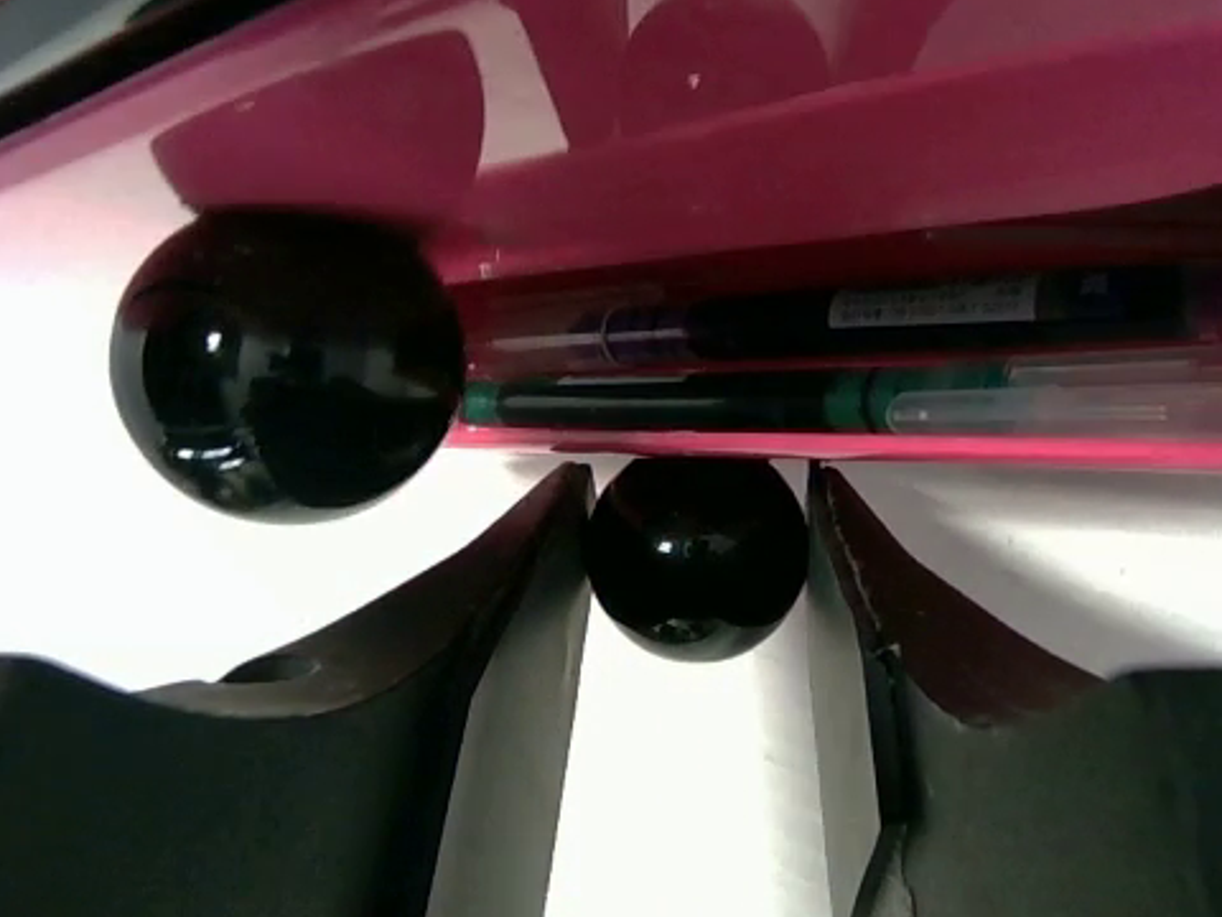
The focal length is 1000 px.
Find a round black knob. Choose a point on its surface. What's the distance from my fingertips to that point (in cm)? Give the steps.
Where the fingertips would meet: at (701, 493), depth ≈ 14.9 cm
Round black knob: at (288, 360), depth ≈ 8.5 cm
Forward = object depth − fingertip depth = 8.5 − 14.9 = -6.4 cm
Right of the fingertips ≈ -3.3 cm
Down from the fingertips ≈ -1.8 cm
Total distance = √(forward² + right² + down²) = √((-6.4)² + (-3.3)² + (-1.8)²) = 7.4 cm
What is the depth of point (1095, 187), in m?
0.069
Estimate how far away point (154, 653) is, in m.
0.322
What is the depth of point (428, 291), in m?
0.093
